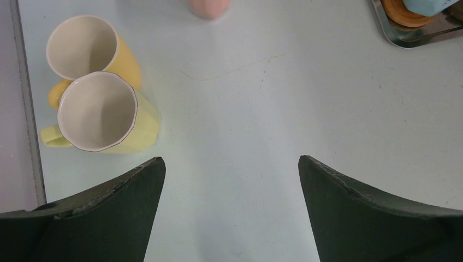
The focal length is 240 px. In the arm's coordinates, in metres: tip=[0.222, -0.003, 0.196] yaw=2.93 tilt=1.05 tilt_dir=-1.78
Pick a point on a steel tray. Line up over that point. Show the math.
Steel tray: at (396, 38)
Going straight down, the gripper lands at: (234, 168)
Offset right in the picture ≈ 0.255 m
Offset up in the picture ≈ 0.199 m
Picture right, in the arm's axes = (cos(yaw), sin(yaw)) = (cos(2.93), sin(2.93)) = (-0.978, 0.210)
Picture up, in the arm's axes = (-sin(yaw), cos(yaw)) = (-0.210, -0.978)
Move = offset right * picture right + offset up * picture up = 0.255 * (-0.978, 0.210) + 0.199 * (-0.210, -0.978) = (-0.291, -0.141) m
Goal = tip + move = (0.222, -0.003) + (-0.291, -0.141) = (-0.069, -0.144) m
Distance to move = sqrt((-0.291)^2 + (-0.141)^2) = 0.323 m
Already lined up (within 0.02 m)? 0.323 >= 0.02, so no
